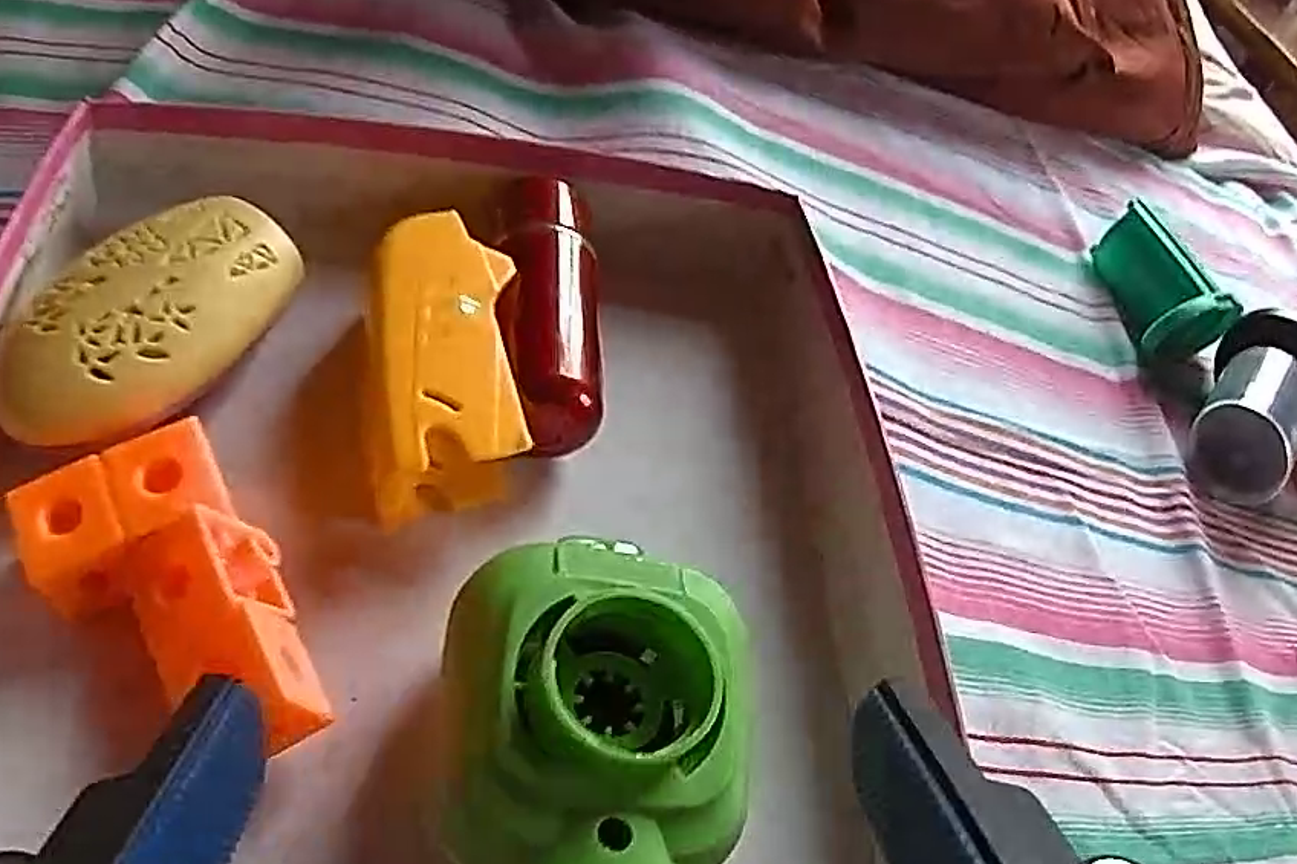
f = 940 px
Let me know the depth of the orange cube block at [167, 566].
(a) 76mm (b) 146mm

b

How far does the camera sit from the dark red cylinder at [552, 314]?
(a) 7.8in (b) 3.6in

a

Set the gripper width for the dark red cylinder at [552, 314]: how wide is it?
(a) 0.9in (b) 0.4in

a

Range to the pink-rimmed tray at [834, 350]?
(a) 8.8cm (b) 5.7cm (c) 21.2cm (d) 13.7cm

c

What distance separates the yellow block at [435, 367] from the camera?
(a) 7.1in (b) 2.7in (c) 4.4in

a

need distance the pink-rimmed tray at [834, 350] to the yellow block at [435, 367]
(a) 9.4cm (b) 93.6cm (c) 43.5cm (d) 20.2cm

a

